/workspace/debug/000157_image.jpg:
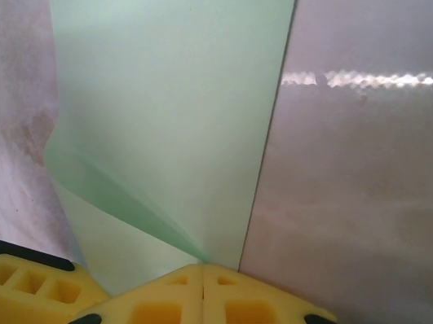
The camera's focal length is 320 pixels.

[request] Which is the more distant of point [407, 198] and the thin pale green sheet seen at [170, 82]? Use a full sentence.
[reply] Ranking point [407, 198] and the thin pale green sheet seen at [170, 82] by depth, the farther comes out as the thin pale green sheet seen at [170, 82].
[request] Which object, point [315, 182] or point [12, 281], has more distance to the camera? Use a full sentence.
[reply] Between point [315, 182] and point [12, 281], the object deeper in the scene is point [12, 281].
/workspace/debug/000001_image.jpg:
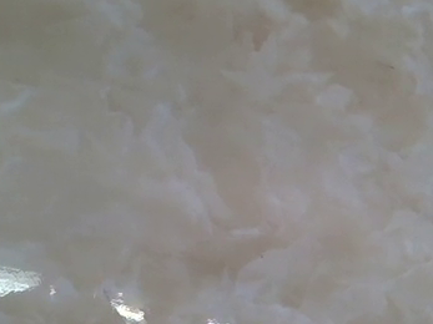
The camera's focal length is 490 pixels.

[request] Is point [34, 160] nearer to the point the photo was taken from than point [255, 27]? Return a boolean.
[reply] true
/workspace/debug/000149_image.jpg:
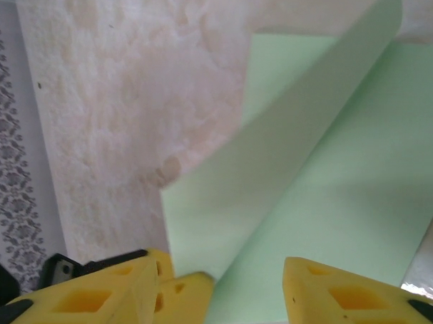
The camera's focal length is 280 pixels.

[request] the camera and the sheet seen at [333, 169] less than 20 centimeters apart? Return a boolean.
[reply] true
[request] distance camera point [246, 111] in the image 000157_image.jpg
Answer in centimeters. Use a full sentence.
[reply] The distance from the camera to point [246, 111] in the image 000157_image.jpg is 7.2 centimeters.
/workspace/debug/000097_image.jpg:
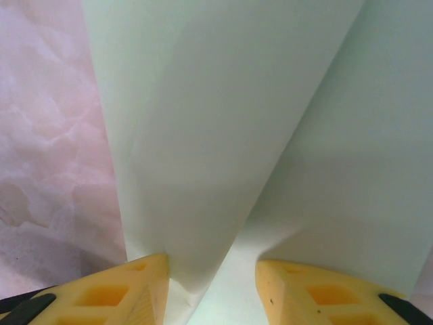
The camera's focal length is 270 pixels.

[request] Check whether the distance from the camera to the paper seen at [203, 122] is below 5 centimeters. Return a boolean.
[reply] false
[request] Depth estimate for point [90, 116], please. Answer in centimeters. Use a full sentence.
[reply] Seen from the camera, point [90, 116] lies at a depth of 8.6 centimeters.
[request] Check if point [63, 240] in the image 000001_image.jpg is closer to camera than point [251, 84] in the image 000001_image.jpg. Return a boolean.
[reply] true
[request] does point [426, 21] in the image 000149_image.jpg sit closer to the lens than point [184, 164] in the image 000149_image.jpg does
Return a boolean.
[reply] true
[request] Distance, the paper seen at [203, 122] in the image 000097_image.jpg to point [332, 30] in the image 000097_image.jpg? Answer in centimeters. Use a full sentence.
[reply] The segment joining the paper seen at [203, 122] in the image 000097_image.jpg and point [332, 30] in the image 000097_image.jpg has a length of 3.7 centimeters.
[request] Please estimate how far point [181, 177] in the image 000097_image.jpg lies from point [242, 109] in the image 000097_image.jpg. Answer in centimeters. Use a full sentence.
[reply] Point [242, 109] in the image 000097_image.jpg lies at a distance from point [181, 177] in the image 000097_image.jpg of about 3.0 centimeters.
